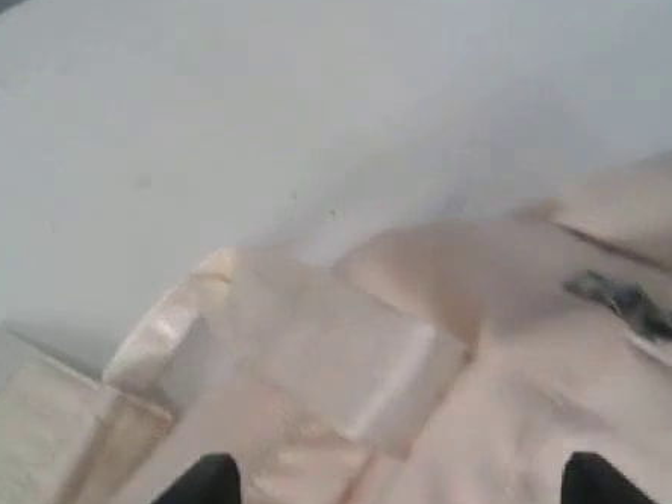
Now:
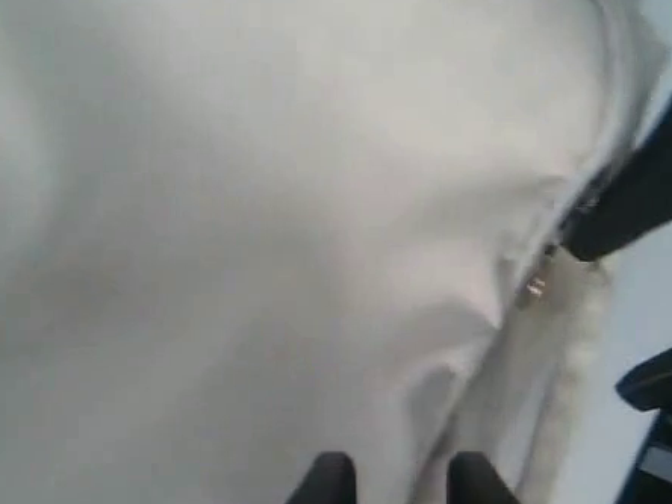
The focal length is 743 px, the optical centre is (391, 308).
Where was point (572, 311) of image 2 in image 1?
out of view
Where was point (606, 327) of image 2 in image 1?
out of view
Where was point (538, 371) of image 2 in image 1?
out of view
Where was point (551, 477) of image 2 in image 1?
out of view
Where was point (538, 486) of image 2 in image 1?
out of view
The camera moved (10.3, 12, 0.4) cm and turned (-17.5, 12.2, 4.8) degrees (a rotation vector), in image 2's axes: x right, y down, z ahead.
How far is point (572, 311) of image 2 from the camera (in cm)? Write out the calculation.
Match in image 1: out of view, so can't triangulate
Estimated depth ≈ 41.1 cm
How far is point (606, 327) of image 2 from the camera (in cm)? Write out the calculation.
Match in image 1: out of view, so can't triangulate
Estimated depth ≈ 43.8 cm
